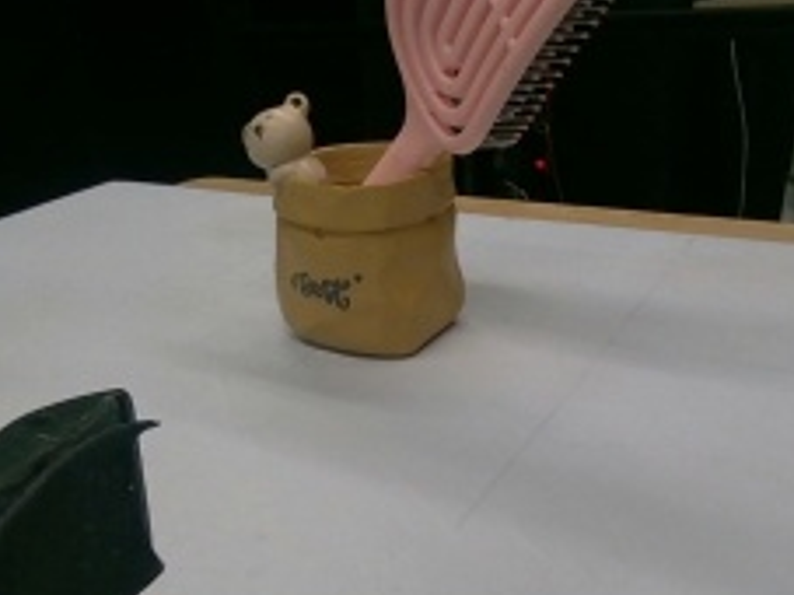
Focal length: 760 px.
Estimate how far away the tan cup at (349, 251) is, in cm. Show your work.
Physical size ≈ 7.7 cm
Endpoints: (276, 254), (454, 247)
Size in pixels = √((454 - 276)² + (254 - 247)²) = 178 px
Depth = focal length · physical size / size in pixels = 760 · 7.7 / 178 = 32.9 cm
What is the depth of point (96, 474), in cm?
7.7
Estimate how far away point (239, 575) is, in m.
0.221
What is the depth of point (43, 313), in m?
0.406
